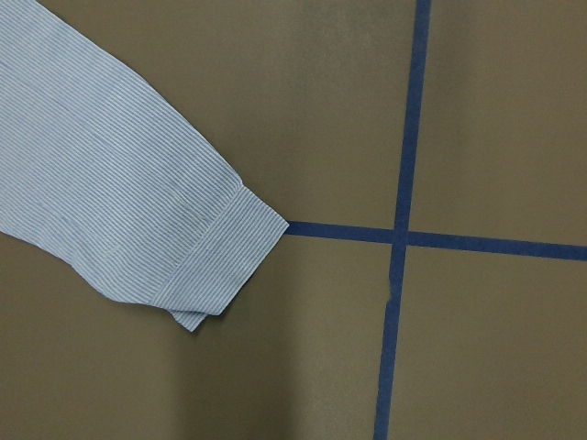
**Guess how far point [192, 223] is from the lens. In centimetres, please.**
29.9

**what is distance of point [90, 354] to the camera
In centimetres, please.**
31.4

**What's the as-the-crow-flies distance from point [192, 223] to point [477, 299] (centimetres)?**
20.6

